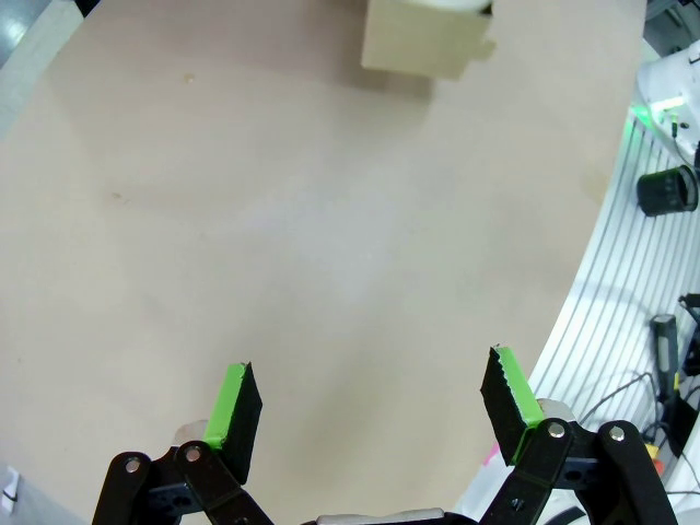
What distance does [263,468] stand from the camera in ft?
1.076

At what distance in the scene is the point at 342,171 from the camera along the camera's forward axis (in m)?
0.346

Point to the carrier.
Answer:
(426, 44)

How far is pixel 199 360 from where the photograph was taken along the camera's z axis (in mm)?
321

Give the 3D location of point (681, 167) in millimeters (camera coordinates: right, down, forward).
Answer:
(590, -178, 510)

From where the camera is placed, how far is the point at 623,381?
57.0 centimetres

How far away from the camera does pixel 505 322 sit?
0.372 m

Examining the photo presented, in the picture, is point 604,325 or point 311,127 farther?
point 604,325

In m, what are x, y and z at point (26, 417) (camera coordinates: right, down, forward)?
(-0.329, 0.152, 0.286)

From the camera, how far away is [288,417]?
1.094ft

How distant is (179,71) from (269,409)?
324mm

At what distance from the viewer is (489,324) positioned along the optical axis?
14.51 inches

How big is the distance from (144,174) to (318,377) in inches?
9.41

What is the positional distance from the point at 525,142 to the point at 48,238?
19.27 inches

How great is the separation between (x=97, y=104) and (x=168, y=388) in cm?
27.8

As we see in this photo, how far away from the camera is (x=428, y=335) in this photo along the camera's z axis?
357 millimetres

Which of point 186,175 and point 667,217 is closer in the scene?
point 186,175

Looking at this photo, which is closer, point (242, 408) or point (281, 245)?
point (242, 408)
